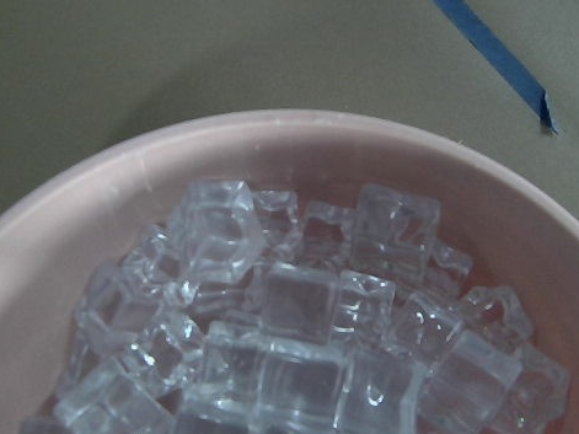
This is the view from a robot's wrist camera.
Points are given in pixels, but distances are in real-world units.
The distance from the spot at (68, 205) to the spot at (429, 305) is 10.8 cm.
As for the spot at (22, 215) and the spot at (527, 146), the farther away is the spot at (527, 146).
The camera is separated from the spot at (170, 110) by 23.3 cm.
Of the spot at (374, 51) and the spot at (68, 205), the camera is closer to the spot at (68, 205).
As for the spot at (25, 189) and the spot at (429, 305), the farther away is the spot at (25, 189).
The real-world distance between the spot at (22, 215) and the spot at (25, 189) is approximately 11.2 cm.
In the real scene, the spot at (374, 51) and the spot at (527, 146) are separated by 7.7 cm, point to point.
